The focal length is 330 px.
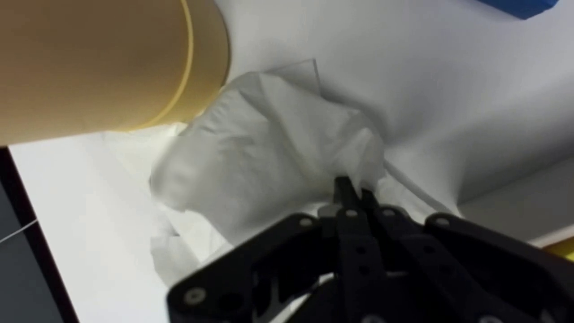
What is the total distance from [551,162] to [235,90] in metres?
0.177

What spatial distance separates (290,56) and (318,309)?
0.155 meters

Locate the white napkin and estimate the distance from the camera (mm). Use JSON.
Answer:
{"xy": [278, 154], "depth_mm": 167}

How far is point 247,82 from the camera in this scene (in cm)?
17.4

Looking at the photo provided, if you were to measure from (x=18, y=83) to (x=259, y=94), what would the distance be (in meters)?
0.100

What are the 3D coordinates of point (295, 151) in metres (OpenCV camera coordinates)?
(0.003, -0.006, 0.169)

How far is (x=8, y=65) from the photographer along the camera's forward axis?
9.0 cm

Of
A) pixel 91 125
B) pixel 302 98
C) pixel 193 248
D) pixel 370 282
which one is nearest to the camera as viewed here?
pixel 370 282

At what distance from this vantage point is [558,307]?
0.089 metres

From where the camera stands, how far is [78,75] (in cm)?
11.3

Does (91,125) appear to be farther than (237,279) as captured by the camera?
Yes

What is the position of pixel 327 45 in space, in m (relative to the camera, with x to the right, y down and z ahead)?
(0.022, -0.069, 0.193)

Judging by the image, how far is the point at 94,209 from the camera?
256mm

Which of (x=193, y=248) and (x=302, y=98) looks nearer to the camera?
(x=302, y=98)

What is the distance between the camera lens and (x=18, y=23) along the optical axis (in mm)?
86

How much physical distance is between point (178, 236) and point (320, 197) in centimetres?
12.1

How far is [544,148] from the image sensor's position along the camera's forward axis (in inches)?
7.16

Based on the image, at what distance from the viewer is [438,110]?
18.9 cm
